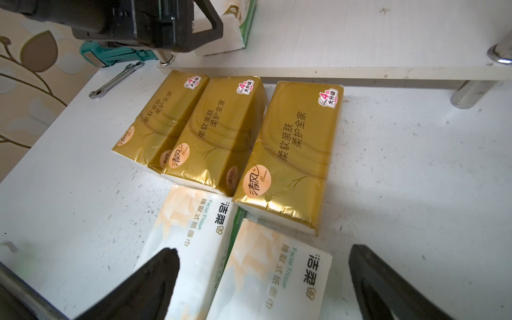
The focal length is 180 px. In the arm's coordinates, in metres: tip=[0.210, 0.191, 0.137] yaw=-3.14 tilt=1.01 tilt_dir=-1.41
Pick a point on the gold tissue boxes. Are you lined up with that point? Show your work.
Gold tissue boxes: at (215, 133)
Where the gripper would land if lowered vertically: (281, 262)
Gap right in the picture ≈ -0.071 m
Gap up in the picture ≈ 0.127 m
Picture right, in the arm's axes = (cos(yaw), sin(yaw)) = (cos(-3.14), sin(-3.14)) = (-1.000, -0.002)
Picture up, in the arm's axes = (-sin(yaw), cos(yaw)) = (0.002, -1.000)
Move = gap right × picture right + gap up × picture up = -0.071 × (-1.000, -0.002) + 0.127 × (0.002, -1.000) = (0.071, -0.127) m
Goal = tip + move = (0.210, 0.191) + (0.071, -0.127) = (0.281, 0.064) m
Length of the move = √(0.071² + (-0.127)²) = 0.145 m
Lined up (within 0.02 m)? 0.145 ≥ 0.02, so no
